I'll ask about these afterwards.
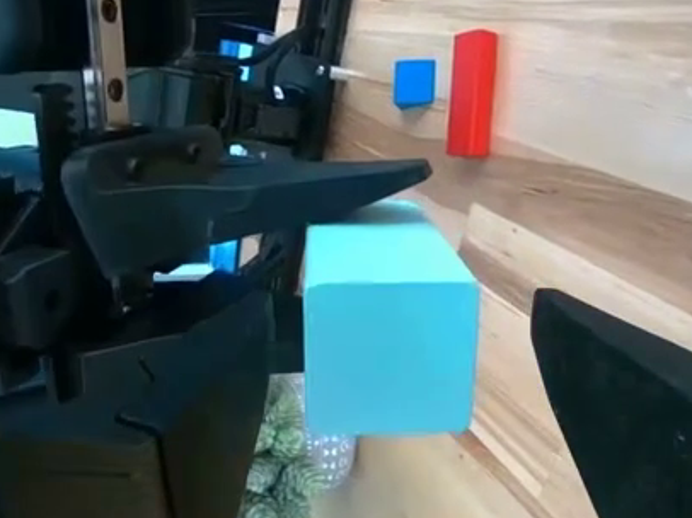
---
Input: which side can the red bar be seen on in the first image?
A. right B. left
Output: A
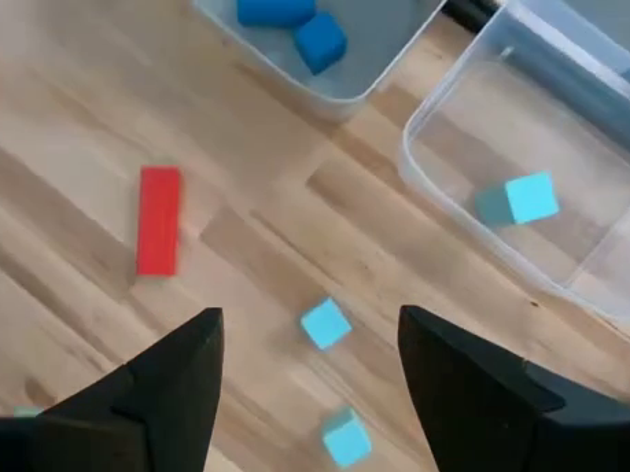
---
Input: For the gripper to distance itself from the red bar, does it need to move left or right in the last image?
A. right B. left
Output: A
